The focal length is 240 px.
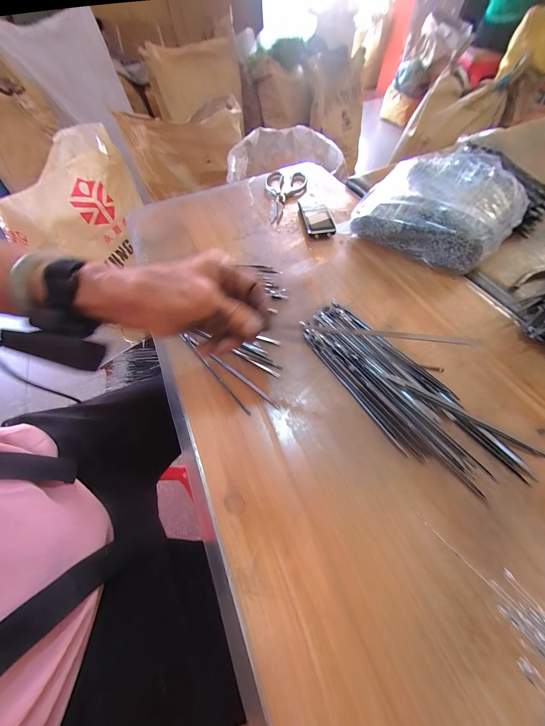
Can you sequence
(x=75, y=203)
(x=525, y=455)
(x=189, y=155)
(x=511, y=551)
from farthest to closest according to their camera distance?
(x=189, y=155), (x=75, y=203), (x=525, y=455), (x=511, y=551)

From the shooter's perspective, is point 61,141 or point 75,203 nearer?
point 75,203

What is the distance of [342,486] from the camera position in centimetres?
24.0

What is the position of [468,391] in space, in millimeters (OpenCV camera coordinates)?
(237, 35, 285)

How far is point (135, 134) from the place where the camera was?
747 millimetres

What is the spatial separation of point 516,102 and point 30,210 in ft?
6.348

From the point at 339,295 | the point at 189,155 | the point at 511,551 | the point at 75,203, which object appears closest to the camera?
the point at 511,551

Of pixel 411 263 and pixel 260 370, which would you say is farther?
pixel 411 263

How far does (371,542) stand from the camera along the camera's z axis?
216 mm

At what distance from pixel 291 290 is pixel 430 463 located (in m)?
0.292

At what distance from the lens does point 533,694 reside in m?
0.169

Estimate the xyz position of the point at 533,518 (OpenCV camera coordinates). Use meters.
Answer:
(0.243, 0.145, 0.219)

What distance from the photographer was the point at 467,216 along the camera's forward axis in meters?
0.332

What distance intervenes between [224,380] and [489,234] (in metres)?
0.434

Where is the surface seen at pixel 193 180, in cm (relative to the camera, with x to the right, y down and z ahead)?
(-28.6, -66.4, 85.7)

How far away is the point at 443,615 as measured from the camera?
0.190 metres

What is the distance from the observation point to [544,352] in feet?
0.998

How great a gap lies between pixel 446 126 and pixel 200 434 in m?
1.719

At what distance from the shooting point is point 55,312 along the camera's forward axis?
187 mm

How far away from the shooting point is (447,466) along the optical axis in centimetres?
24.2

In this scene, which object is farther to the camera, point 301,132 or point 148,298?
point 301,132

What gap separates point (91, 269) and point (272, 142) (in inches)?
34.41

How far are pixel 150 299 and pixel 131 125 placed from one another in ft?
3.086
